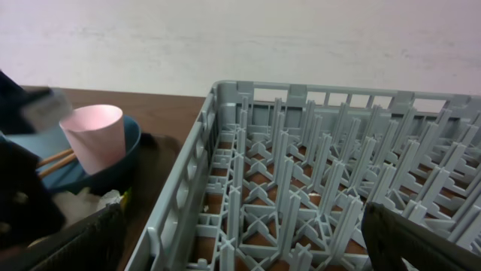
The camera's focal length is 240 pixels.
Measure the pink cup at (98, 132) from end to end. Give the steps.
Physical size ~ 9.1 cm
Opposite edges: (85, 106), (114, 163)
Apparent size = sqrt((114 - 85)**2 + (163 - 106)**2) = 64 px
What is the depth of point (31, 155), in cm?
17.2
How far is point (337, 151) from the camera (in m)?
0.392
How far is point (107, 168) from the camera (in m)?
0.305
